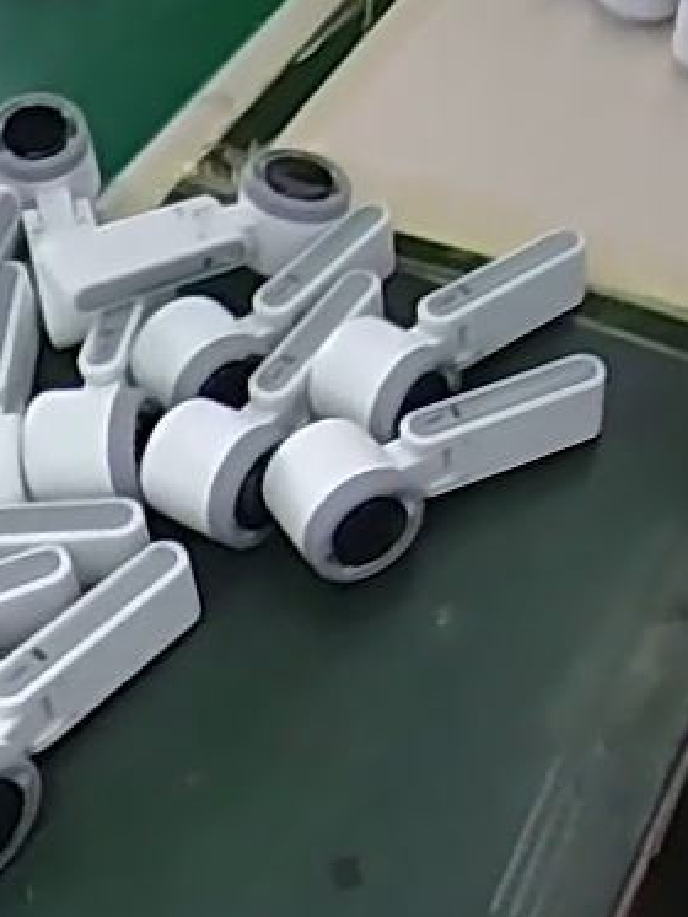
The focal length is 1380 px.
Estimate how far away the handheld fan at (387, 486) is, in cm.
64.8
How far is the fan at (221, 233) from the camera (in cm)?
72.9
